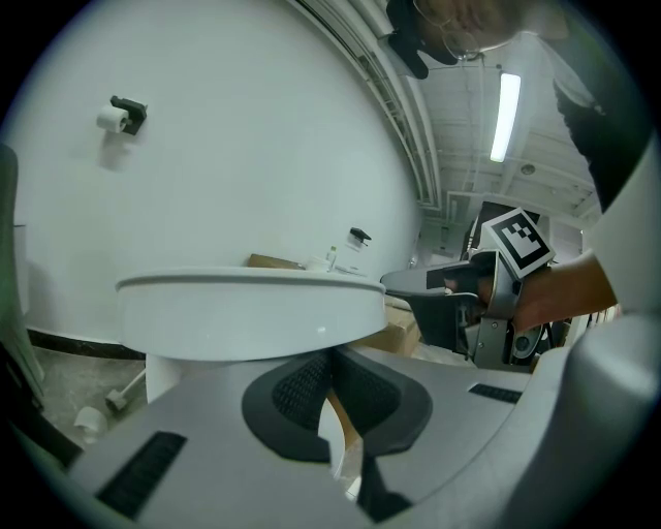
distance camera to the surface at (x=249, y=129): 0.6 m
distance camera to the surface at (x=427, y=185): 2.3 m
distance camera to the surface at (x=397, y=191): 2.1 m
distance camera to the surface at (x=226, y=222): 0.7 m
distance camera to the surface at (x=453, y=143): 1.5 m
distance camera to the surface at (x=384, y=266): 2.3 m
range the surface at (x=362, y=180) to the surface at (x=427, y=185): 1.8 m
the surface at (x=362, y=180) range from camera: 1.4 m
